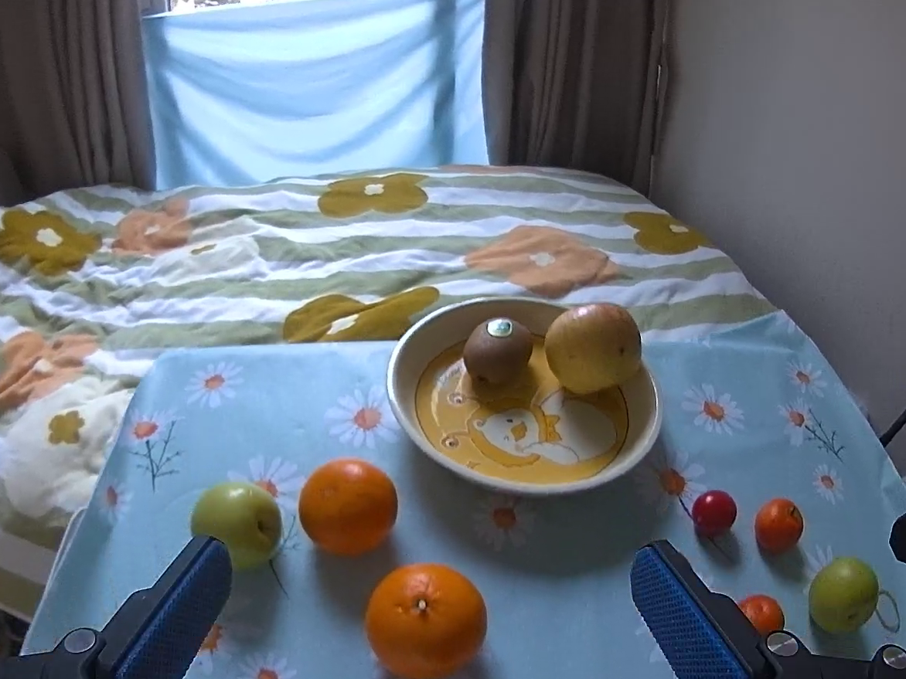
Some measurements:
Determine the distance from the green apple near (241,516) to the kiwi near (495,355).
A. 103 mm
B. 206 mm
B

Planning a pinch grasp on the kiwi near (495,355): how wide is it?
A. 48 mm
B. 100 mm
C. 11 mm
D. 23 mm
A

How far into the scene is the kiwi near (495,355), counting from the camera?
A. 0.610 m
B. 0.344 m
B

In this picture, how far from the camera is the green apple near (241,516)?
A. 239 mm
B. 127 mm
A

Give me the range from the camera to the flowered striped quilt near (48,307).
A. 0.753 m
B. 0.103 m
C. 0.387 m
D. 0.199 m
A

